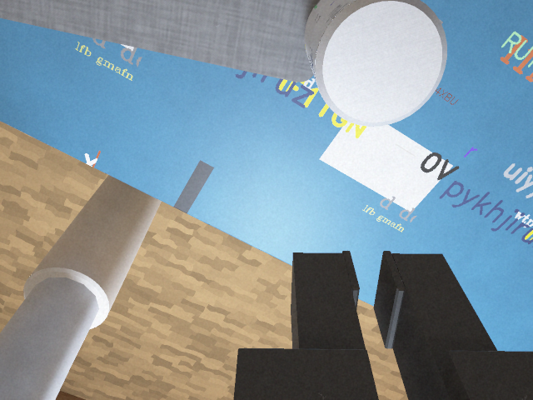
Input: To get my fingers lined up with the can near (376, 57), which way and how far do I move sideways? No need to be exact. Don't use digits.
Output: Three centimetres right
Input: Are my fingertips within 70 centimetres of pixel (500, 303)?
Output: Yes
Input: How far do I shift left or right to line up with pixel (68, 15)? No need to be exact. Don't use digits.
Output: Eighteen centimetres left
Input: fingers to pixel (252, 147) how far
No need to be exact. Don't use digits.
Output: Twenty-eight centimetres
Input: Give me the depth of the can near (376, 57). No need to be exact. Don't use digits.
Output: Twenty-three centimetres
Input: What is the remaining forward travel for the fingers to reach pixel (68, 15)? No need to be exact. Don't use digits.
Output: Twenty-seven centimetres
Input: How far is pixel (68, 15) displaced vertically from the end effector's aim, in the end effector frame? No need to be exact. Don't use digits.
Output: Three centimetres up
